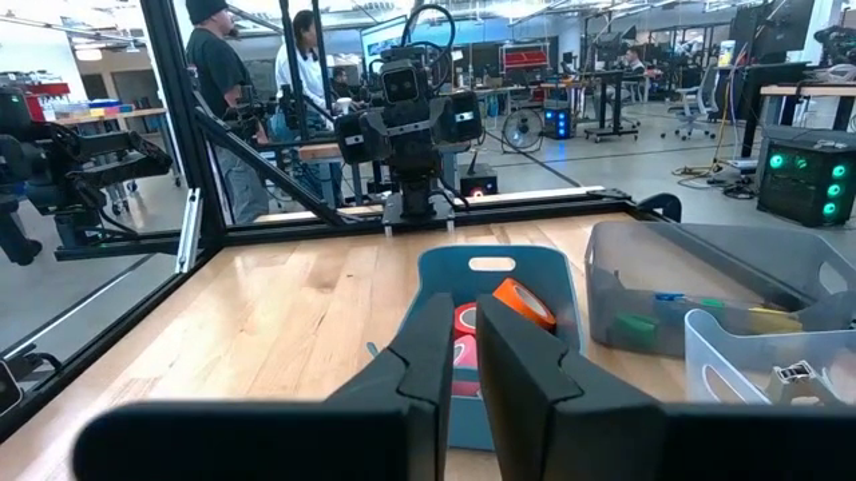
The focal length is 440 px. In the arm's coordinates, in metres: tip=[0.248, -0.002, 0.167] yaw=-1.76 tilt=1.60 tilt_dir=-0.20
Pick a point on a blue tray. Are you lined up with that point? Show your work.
Blue tray: at (539, 271)
Spot straight below the gripper: below the picture
Gap right in the picture ≈ 0.092 m
Gap up in the picture ≈ 0.301 m
Picture right, in the arm's axes = (cos(yaw), sin(yaw)) = (cos(-1.76), sin(-1.76)) = (-0.188, -0.982)
Picture up, in the arm's axes = (-sin(yaw), cos(yaw)) = (0.982, -0.188)
Move = gap right × picture right + gap up × picture up = 0.092 × (-0.188, -0.982) + 0.301 × (0.982, -0.188) = (0.278, -0.147) m
Target = tip + move = (0.248, -0.002) + (0.278, -0.147) = (0.526, -0.149) m
Distance to move = √(0.278² + (-0.147)²) = 0.314 m
Lined up (within 0.02 m)? 0.314 ≥ 0.02, so no
